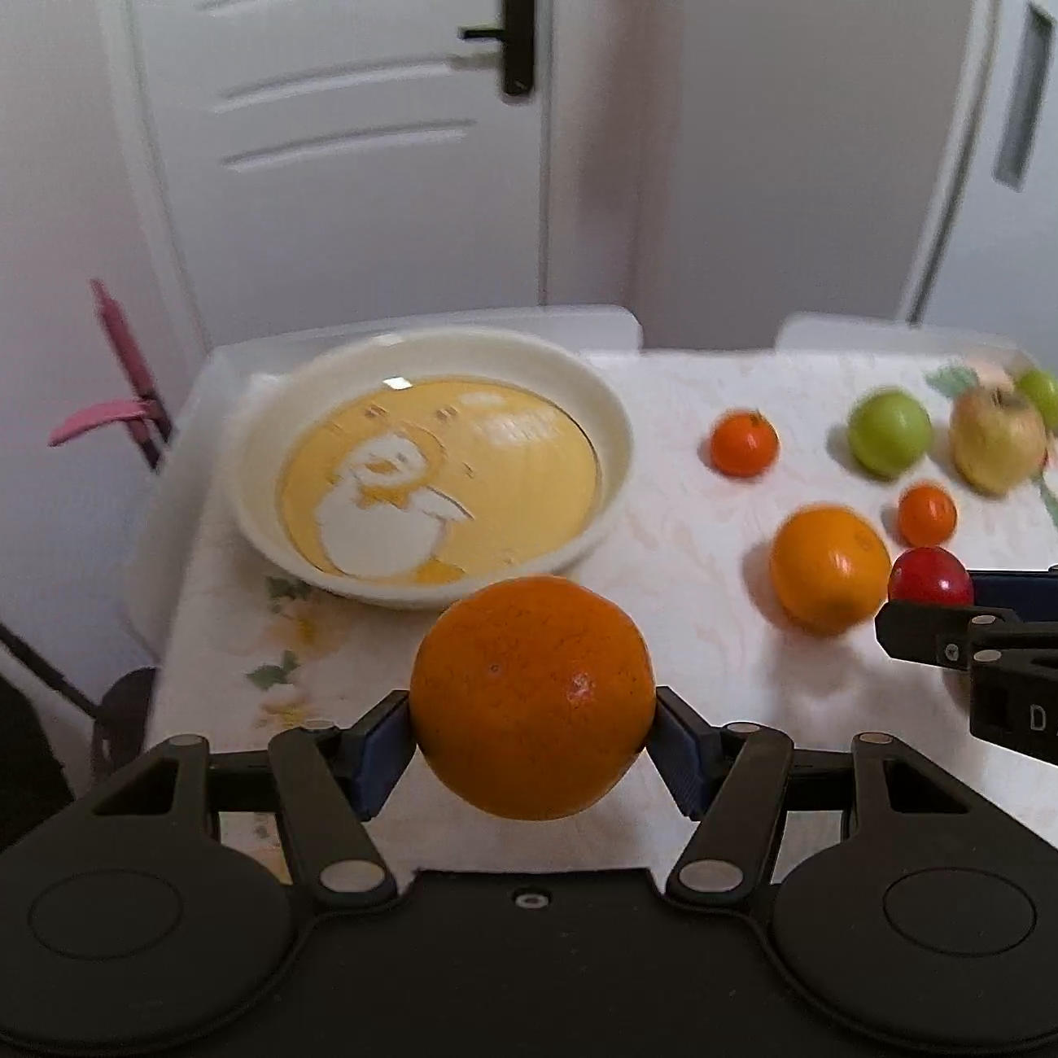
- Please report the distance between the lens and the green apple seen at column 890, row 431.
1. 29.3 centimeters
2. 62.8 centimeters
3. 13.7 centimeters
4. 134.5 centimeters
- 1.
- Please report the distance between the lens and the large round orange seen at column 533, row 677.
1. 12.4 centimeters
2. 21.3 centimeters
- 1.
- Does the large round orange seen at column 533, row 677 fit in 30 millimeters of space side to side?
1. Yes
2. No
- 2.
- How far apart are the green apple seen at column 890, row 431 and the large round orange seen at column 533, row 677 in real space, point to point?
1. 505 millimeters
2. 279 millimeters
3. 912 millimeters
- 2.
